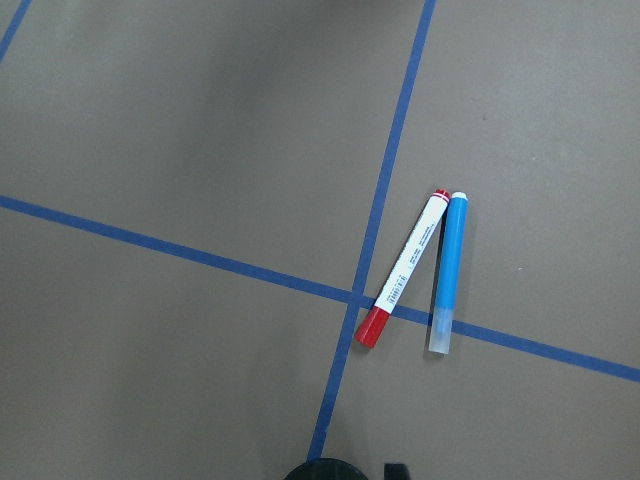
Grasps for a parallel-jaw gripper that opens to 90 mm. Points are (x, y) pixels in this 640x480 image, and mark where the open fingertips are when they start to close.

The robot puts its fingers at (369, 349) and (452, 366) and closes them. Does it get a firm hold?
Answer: No

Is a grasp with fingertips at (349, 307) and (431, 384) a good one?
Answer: No

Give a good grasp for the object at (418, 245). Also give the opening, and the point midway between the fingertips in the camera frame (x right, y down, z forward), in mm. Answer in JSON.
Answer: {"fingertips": [[378, 261], [469, 281]], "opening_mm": 75, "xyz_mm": [85, 27, 380]}

